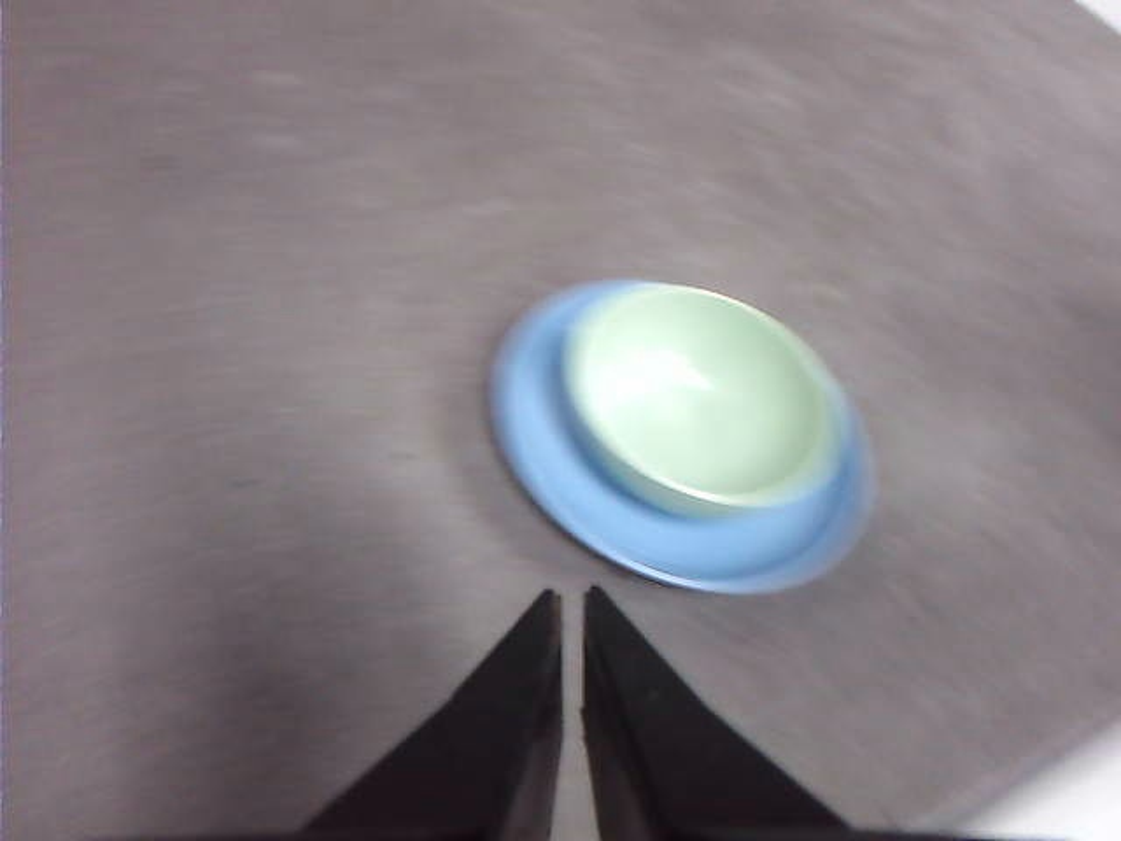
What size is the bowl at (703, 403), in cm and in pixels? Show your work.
Real span ≈ 14.5 cm
Edge pixels: (570, 400), (836, 400)
Apparent span = 836 − 570 = 266 px
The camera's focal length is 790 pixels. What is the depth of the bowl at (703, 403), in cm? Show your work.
Distance = focal length × real span / apparent span = 790 × 14.5 / 266 = 43.1 cm
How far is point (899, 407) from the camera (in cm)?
50.2
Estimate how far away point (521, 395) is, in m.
0.43
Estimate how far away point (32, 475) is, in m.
0.36
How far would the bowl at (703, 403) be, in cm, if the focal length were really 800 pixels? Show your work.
Distance = focal length × real span / apparent span = 800 × 14.5 / 266 = 43.6 cm
